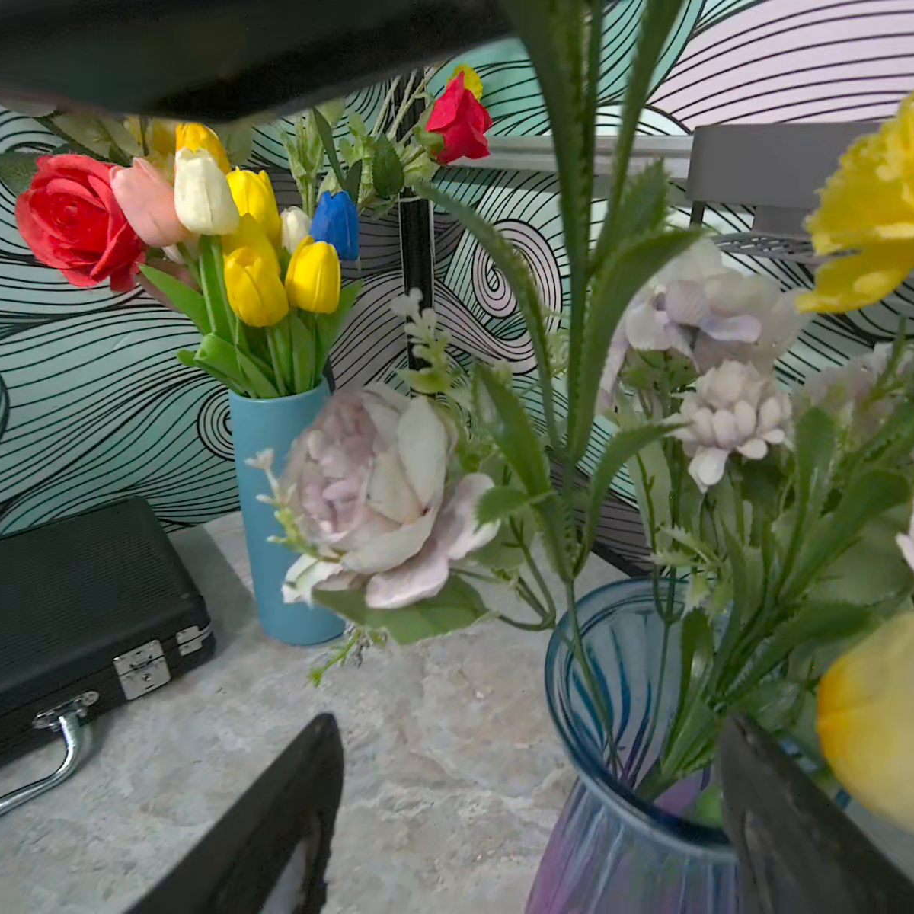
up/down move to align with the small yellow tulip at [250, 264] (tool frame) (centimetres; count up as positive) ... 4.5
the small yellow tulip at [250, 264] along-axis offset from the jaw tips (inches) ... 10.0
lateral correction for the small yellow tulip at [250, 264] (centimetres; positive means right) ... -16.3
